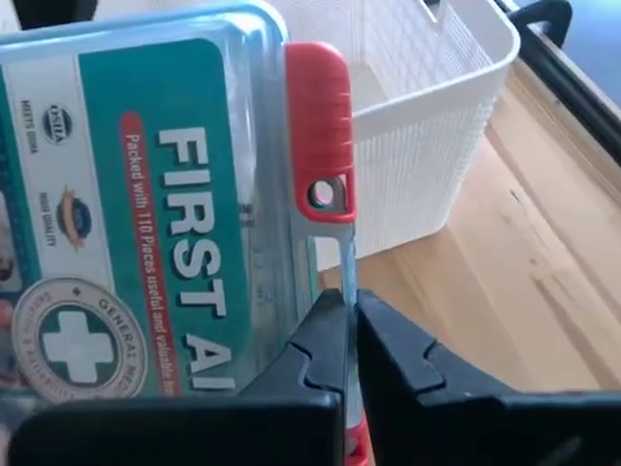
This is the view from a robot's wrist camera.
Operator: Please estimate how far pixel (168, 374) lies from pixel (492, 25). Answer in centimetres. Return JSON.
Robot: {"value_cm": 25.8}
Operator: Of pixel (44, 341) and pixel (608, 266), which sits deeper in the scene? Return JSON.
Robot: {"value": "pixel (608, 266)"}
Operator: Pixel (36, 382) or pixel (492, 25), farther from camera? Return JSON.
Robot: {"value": "pixel (492, 25)"}
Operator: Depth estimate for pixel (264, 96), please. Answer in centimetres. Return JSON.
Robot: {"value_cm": 9.0}
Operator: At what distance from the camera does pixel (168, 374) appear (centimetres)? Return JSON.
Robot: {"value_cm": 10.5}
